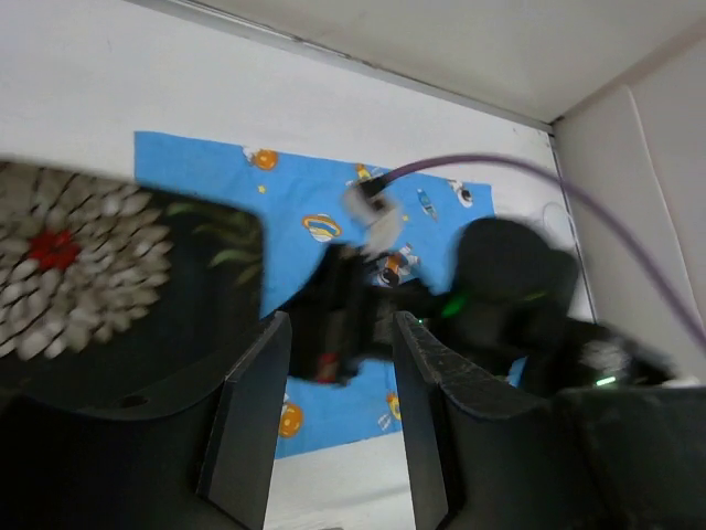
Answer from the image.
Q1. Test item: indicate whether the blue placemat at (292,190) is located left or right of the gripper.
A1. Left.

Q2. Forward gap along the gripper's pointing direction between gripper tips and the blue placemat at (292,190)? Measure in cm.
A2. 33.9 cm.

